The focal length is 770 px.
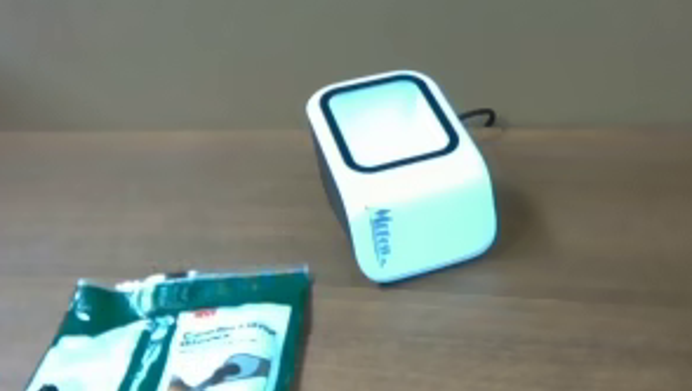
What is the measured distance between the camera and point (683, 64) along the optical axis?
560mm

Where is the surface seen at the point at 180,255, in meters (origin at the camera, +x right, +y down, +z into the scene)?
(-0.107, 0.039, 0.524)

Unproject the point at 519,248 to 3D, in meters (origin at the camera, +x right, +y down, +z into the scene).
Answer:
(0.108, 0.033, 0.468)

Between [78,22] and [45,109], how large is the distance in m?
0.11

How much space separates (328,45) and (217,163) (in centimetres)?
13.5

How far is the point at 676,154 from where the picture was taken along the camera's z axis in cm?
54.2

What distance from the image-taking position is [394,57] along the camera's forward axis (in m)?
0.63

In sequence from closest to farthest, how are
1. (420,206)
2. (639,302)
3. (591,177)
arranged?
(639,302), (420,206), (591,177)

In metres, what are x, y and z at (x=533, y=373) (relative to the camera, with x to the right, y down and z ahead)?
(0.092, 0.087, 0.369)

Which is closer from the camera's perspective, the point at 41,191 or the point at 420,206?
the point at 420,206

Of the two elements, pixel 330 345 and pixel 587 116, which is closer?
pixel 330 345

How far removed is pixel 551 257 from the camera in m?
0.45

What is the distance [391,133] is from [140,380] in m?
0.20

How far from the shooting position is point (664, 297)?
1.320 feet

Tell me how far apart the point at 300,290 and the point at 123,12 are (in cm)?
36.3

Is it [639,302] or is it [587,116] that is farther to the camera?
[587,116]

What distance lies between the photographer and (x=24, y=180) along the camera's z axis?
679mm

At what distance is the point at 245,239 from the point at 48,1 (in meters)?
0.34

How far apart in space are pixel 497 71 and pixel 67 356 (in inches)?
14.79

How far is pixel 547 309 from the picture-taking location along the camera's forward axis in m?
0.41

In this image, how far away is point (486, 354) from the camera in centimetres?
38.7

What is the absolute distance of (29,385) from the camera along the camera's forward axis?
425mm

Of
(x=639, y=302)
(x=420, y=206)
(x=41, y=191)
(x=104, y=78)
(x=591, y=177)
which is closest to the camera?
(x=639, y=302)
